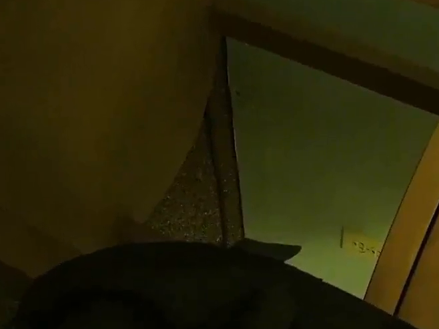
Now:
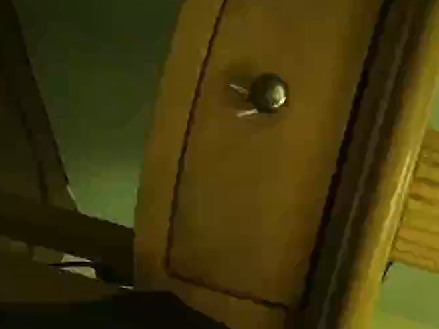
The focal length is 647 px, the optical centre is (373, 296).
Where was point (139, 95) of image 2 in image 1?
[326, 177]
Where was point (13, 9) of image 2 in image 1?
[226, 85]
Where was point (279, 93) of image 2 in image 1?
out of view
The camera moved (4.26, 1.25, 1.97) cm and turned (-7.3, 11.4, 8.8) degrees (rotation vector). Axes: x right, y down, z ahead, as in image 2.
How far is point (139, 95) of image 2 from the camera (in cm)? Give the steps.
Same point in image 1: (326, 177)
Lens distortion: too large to triangulate
Depth by eye ≈ 101.1 cm
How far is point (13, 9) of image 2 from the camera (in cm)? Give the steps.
Same point in image 1: (226, 85)
Lens distortion: too large to triangulate
Depth by eye ≈ 91.0 cm
